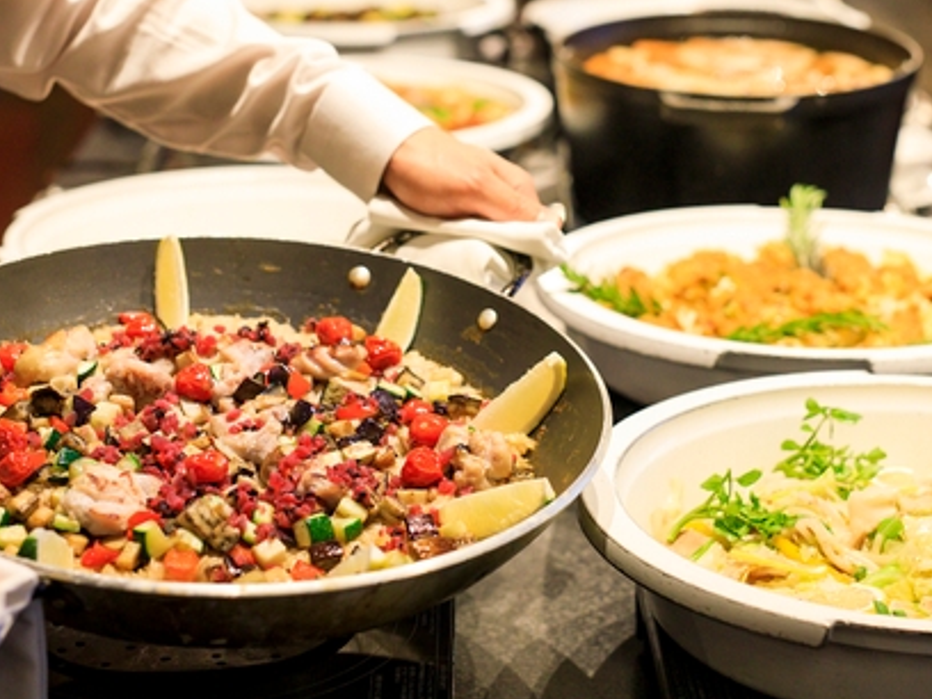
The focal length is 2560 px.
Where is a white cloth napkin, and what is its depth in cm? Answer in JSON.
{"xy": [462, 243], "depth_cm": 145.7}
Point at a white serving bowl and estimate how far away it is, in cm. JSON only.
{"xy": [864, 234], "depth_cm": 169.7}
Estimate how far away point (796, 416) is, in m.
1.393
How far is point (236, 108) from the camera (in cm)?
154.7
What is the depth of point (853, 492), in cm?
136.2
